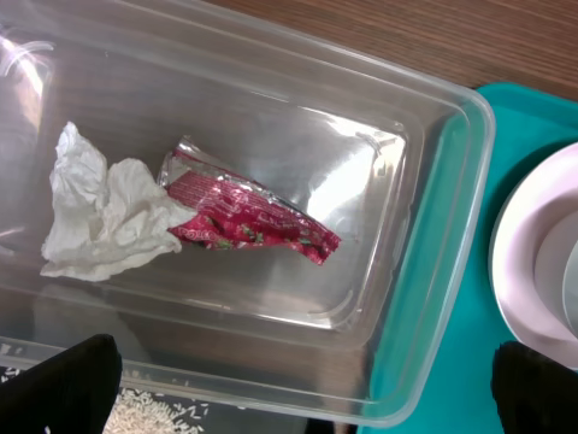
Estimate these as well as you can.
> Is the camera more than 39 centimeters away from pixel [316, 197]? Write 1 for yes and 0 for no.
0
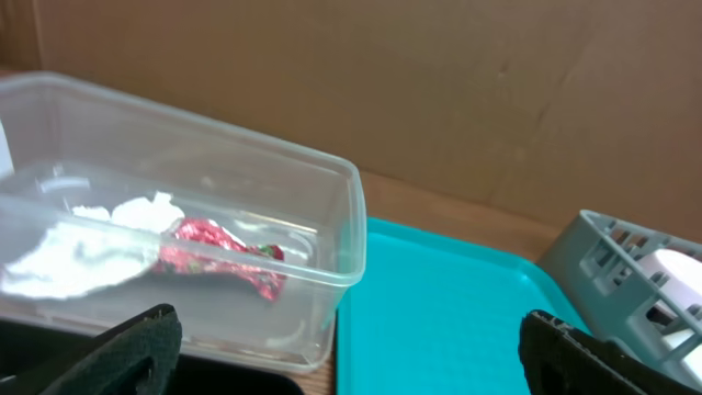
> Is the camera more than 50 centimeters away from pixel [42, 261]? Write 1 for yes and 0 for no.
0
